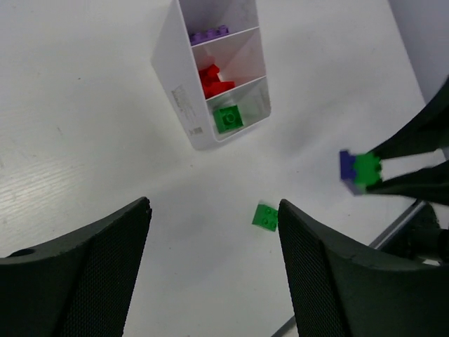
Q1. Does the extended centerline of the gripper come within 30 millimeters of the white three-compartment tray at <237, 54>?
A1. no

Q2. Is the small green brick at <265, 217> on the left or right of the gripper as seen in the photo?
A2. Looks like right.

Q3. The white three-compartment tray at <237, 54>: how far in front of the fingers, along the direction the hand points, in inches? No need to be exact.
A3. Roughly 10 inches.

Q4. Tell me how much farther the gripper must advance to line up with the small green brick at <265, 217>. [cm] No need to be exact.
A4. 12 centimeters from the fingertips.

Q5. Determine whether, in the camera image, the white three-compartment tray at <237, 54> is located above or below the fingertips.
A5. In the camera image, the white three-compartment tray at <237, 54> is above the fingertips.

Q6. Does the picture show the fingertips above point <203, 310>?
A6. Yes.

